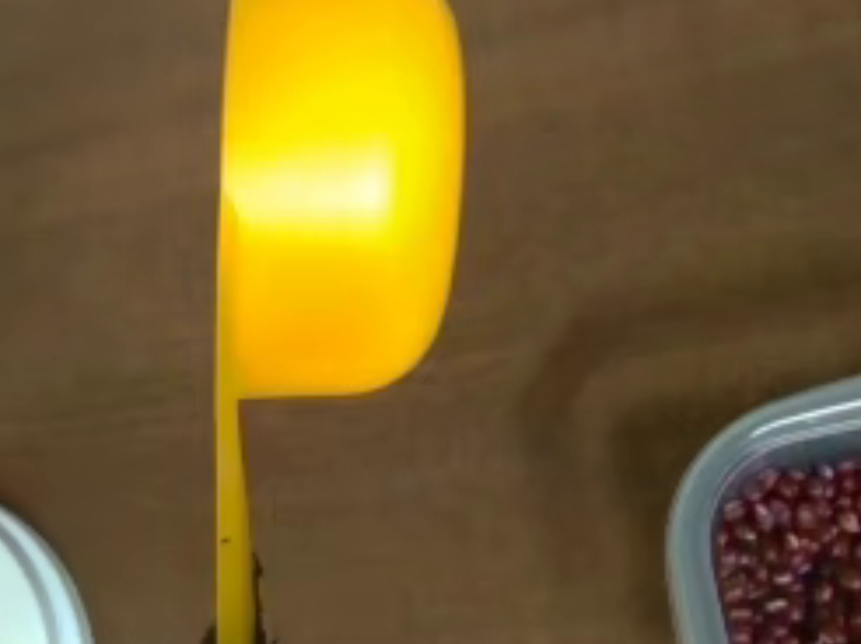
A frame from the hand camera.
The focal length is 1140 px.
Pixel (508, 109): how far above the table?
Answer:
About 0.0 cm
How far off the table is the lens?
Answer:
About 39.8 cm
